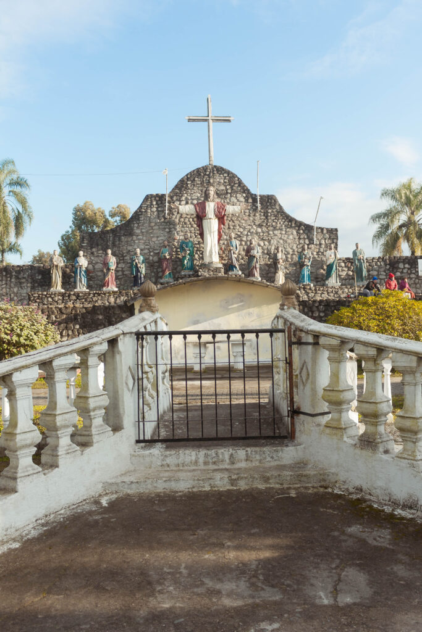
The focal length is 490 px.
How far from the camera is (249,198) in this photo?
26438 mm

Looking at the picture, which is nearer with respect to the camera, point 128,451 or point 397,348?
point 397,348

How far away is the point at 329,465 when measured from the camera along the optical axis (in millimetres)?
3746

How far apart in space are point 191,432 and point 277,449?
3.46 ft

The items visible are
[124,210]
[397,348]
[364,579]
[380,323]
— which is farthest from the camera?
[124,210]

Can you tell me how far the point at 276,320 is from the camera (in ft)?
18.1

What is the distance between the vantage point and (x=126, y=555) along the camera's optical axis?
265cm

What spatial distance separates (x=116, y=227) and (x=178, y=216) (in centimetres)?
339

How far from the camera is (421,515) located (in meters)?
2.99

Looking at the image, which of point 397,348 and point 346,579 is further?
point 397,348

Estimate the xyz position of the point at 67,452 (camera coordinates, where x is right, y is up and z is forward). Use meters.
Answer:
(-0.98, -0.93, 3.31)

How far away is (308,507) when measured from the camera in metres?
3.26

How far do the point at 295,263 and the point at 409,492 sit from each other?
925 inches

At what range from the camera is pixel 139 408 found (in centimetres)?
430

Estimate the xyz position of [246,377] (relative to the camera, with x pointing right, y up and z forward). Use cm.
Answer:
(69, -118, 931)

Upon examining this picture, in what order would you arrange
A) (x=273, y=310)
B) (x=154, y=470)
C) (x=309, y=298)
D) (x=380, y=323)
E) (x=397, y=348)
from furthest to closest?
(x=309, y=298) > (x=273, y=310) > (x=380, y=323) > (x=154, y=470) > (x=397, y=348)

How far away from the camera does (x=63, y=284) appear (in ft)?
78.3

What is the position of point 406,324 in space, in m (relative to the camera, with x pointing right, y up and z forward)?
(4.59, -0.20, 11.43)

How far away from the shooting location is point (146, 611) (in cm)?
211

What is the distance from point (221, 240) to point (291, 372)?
2232cm

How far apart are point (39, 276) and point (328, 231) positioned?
598 inches

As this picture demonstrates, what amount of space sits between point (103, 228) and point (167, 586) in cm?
3935
